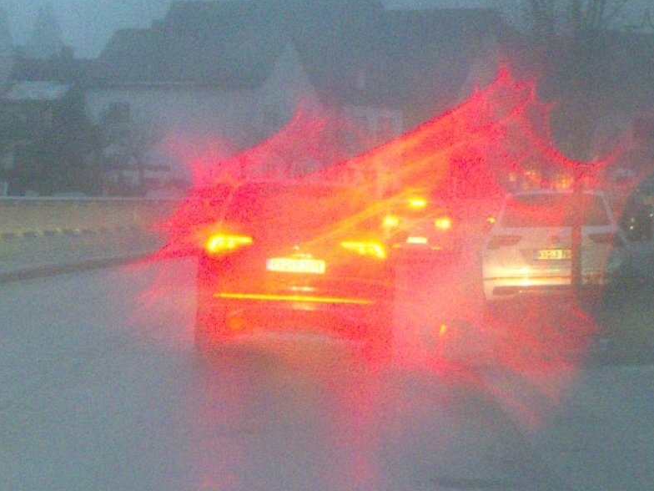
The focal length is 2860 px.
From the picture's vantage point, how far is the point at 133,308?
2474cm

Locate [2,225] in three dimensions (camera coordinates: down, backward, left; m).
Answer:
(-0.31, -43.79, 4.99)

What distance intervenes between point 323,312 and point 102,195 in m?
28.8

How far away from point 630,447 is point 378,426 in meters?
8.07

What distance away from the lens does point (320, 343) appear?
24985 millimetres

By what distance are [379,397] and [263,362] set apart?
107 cm

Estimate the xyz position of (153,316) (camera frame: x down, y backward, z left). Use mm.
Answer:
(612, -24706, 1504)

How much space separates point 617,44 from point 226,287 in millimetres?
4377

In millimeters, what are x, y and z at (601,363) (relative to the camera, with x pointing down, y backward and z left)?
(1010, -24822, -2366)

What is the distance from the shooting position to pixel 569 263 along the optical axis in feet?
114

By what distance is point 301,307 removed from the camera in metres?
24.9

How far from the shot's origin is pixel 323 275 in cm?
2496

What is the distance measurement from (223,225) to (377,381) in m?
3.58

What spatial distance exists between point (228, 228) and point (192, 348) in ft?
3.58

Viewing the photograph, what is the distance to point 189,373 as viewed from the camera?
2509 cm

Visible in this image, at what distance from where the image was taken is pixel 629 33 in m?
25.8

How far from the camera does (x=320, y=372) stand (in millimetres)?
24918

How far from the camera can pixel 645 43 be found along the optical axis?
87.0 feet
